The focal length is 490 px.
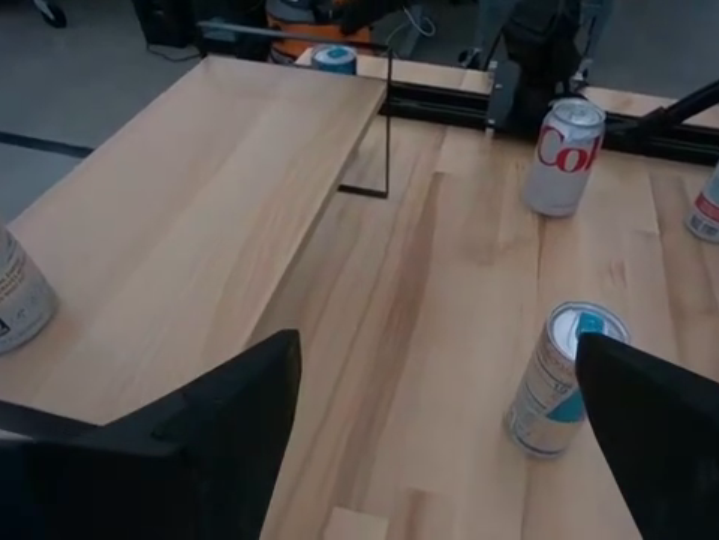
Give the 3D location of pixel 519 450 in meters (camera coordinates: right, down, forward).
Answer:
(0.127, 0.143, 0.372)

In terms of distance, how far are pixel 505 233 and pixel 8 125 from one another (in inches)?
100.41

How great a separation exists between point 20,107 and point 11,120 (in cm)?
12.5

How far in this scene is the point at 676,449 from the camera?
0.230 feet

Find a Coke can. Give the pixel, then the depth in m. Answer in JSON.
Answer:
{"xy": [563, 155], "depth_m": 0.491}

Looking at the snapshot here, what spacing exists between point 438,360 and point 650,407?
1.184ft

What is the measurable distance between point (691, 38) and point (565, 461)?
140.61 inches

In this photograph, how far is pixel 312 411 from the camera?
404mm

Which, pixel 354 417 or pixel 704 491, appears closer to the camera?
pixel 704 491

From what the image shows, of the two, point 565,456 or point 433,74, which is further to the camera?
point 433,74

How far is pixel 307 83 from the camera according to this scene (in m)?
0.482

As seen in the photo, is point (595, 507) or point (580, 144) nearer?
point (595, 507)

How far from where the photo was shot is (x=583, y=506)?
341 millimetres

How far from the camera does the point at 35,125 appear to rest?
2.317 m

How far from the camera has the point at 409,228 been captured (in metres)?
0.552

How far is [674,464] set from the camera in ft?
0.231

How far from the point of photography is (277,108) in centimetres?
44.8

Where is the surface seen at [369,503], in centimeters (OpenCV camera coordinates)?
(0.8, 17.0, 35.2)
